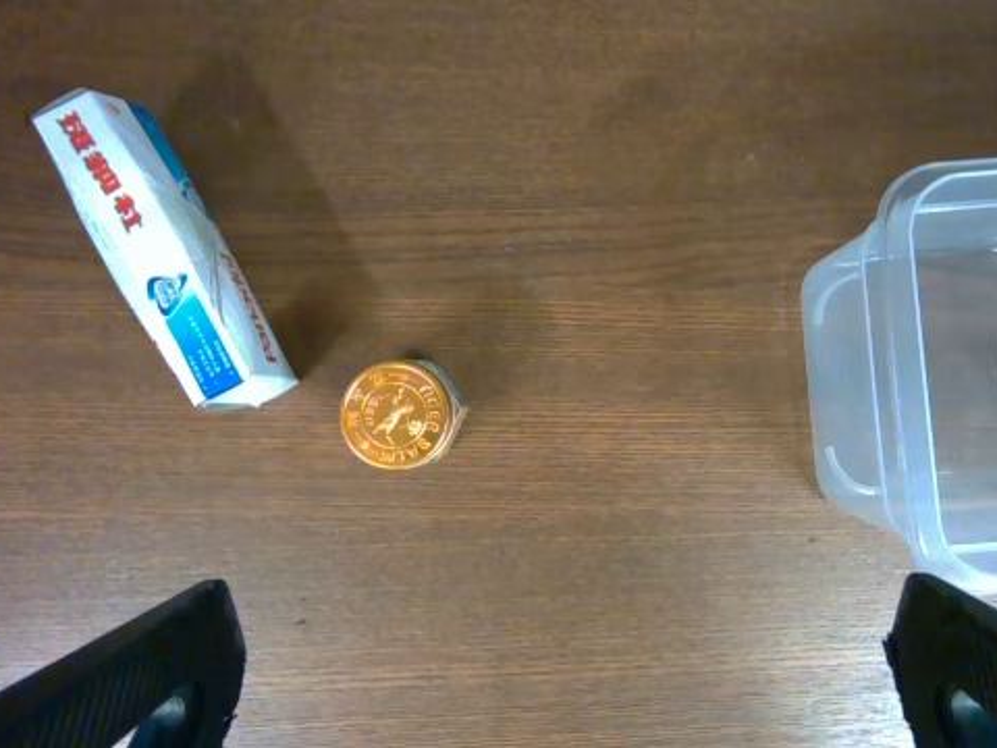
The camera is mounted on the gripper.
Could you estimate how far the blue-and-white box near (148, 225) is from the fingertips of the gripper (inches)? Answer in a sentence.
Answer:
The straight-line distance between the gripper tips and the blue-and-white box near (148, 225) is 9.0 inches.
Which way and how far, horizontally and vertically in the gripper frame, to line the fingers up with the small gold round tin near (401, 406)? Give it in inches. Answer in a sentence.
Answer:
To center the small gold round tin near (401, 406) on the tool axis, the gripper moves 2.4 inches to the left and 1.6 inches down.
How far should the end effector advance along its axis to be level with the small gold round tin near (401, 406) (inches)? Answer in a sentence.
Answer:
Projected onto the approach axis, the distance from the fingertips to the small gold round tin near (401, 406) comes to 5.4 inches.
